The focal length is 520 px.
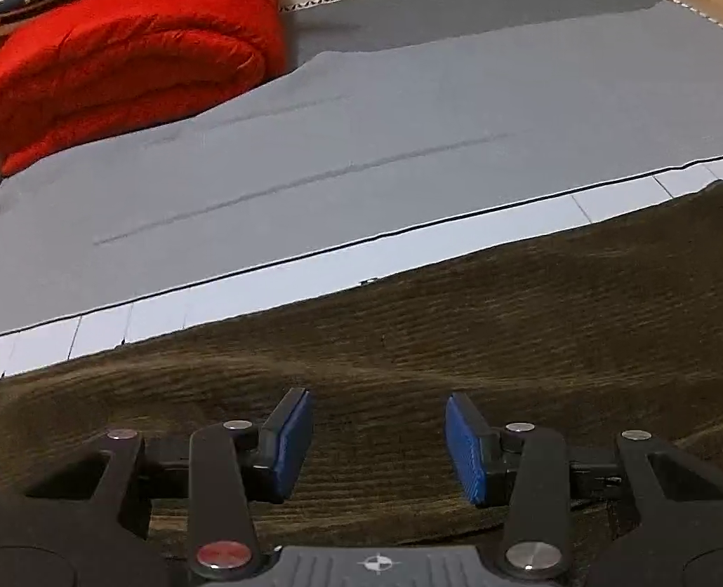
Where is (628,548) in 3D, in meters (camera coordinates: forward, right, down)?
(0.055, 0.034, 0.033)

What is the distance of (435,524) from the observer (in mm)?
263

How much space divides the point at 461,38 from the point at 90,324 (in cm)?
72.7

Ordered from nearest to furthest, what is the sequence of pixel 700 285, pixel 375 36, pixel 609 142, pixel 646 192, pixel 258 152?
pixel 700 285
pixel 646 192
pixel 609 142
pixel 258 152
pixel 375 36

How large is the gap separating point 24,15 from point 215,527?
105.3cm

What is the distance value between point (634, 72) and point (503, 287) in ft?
1.570

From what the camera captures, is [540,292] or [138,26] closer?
[540,292]

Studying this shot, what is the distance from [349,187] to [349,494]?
35.1 cm

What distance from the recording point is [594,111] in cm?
57.5

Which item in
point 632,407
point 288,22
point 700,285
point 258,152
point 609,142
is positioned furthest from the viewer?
point 288,22

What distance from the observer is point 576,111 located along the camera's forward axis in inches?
22.98

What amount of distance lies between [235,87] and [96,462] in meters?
0.807

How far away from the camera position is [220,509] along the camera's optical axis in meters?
0.069

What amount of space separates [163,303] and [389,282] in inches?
9.10

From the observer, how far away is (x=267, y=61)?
0.789 metres

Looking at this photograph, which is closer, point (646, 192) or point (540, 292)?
point (540, 292)

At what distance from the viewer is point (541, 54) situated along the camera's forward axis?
717 mm

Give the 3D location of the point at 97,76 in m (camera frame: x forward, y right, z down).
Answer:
(0.716, -0.427, -0.343)

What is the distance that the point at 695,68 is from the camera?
615mm

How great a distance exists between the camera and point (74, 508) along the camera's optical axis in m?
0.063

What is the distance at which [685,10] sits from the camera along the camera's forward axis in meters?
0.788

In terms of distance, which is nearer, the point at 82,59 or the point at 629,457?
the point at 629,457

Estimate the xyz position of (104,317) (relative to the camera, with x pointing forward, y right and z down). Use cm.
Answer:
(50.1, -26.7, 2.6)
